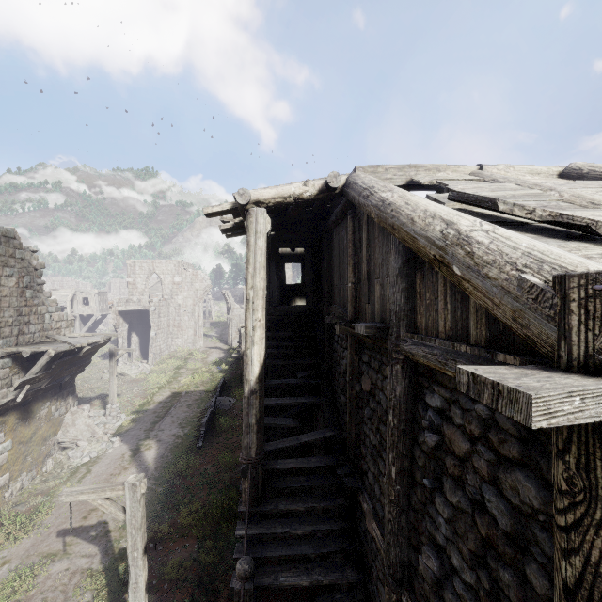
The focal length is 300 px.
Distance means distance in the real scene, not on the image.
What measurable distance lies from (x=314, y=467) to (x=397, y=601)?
10.5 feet

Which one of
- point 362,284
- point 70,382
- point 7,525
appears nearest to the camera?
point 362,284

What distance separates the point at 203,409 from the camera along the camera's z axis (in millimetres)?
20641

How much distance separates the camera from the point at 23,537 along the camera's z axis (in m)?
10.5

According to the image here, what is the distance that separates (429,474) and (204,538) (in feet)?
35.8

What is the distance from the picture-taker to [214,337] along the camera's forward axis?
38.5 m

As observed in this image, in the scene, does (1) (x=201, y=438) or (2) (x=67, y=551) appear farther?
(1) (x=201, y=438)

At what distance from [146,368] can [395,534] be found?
3034 cm

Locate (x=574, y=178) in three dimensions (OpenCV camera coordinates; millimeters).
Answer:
(5550, -2493, 6113)

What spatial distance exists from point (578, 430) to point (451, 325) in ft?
4.78

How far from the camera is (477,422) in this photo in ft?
8.02

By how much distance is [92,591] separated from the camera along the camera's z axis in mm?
8641

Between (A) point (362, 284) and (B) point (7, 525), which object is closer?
(A) point (362, 284)

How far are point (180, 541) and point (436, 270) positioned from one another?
41.3 feet

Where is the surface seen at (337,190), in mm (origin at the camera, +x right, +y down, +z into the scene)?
(759, -2318, 6312)

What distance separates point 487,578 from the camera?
2.27m

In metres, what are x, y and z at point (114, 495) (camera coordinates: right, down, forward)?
(-3.82, 3.97, 6.15)

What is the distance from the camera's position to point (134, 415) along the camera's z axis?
19766mm

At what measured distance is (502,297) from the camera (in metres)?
1.99

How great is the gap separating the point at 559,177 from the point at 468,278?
249 inches

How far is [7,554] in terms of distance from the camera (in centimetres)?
987

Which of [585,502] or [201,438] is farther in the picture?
[201,438]

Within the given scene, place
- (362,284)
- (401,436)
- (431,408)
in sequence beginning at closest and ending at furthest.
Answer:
1. (431,408)
2. (401,436)
3. (362,284)
